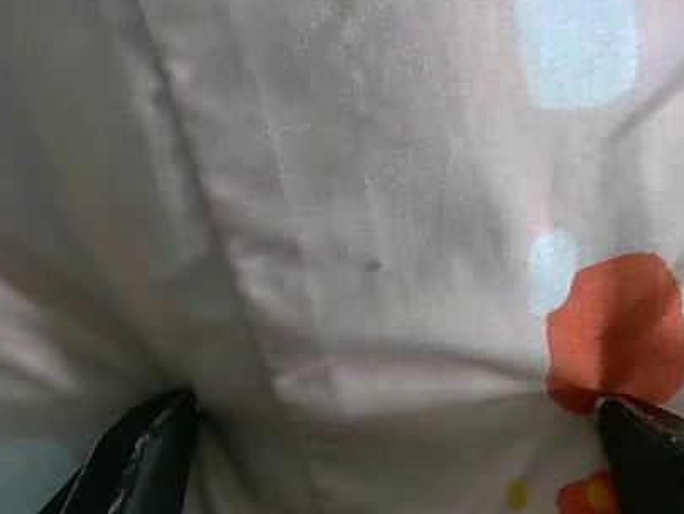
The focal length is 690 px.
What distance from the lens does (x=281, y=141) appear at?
8.5 centimetres

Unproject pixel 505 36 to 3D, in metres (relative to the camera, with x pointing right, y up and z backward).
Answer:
(0.021, 0.028, -0.091)

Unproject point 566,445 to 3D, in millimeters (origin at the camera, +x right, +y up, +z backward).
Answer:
(36, -30, -108)

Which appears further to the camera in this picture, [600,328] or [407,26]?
[600,328]

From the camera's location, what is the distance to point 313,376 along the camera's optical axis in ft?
0.300

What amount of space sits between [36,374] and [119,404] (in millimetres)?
12

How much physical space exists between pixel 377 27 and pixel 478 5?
0.045 feet

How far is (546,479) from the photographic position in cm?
10.9

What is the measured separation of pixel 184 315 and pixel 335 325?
20 mm

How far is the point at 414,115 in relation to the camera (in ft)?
0.289

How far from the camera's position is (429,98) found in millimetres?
87

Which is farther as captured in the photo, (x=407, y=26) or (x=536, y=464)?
(x=536, y=464)

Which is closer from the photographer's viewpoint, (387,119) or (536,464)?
(387,119)

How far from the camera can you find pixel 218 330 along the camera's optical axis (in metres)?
0.090

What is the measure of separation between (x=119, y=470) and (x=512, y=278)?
57mm

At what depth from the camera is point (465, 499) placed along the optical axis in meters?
0.105

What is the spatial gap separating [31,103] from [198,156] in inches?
0.85

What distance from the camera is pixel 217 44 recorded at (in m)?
0.081

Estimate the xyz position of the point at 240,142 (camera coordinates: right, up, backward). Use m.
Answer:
(-0.012, 0.014, -0.084)

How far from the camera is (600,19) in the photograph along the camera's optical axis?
0.096m

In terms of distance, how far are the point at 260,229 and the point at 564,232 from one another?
0.044 metres
